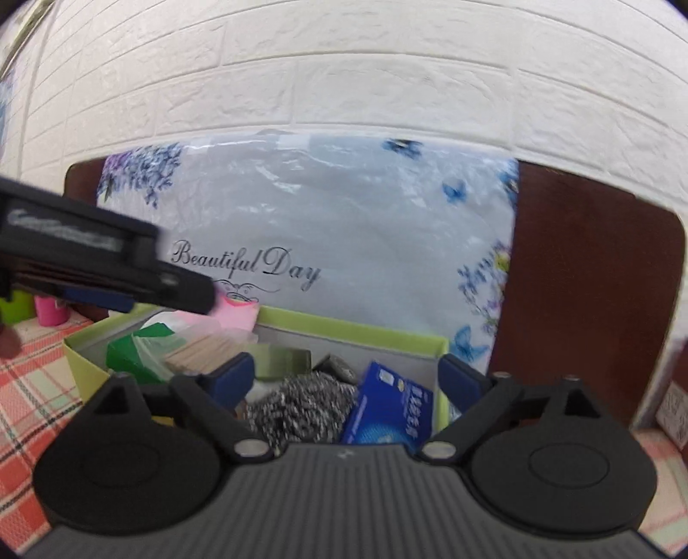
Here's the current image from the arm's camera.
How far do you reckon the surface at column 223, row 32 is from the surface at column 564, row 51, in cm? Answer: Approx. 36.5 cm.
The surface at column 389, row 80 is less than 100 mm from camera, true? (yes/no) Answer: No.
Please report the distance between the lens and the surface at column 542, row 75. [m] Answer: Approx. 0.205 m.
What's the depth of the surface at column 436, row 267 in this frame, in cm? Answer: Approx. 24.9 cm.
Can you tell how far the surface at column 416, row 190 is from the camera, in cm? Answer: Approx. 24.0 cm.
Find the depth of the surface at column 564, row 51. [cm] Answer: Approx. 19.0 cm.
